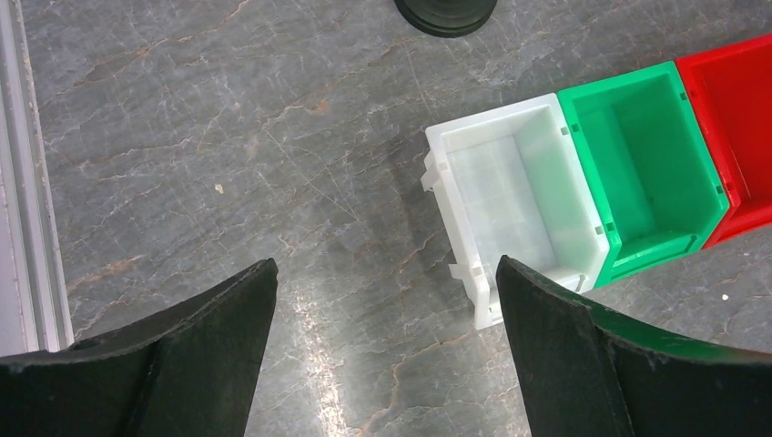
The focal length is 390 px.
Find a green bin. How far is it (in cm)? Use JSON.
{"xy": [645, 157], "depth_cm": 40.2}
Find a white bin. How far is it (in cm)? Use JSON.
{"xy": [505, 181], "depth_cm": 40.3}
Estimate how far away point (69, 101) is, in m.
0.37
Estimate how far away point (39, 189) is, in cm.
36.6
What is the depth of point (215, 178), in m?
0.38
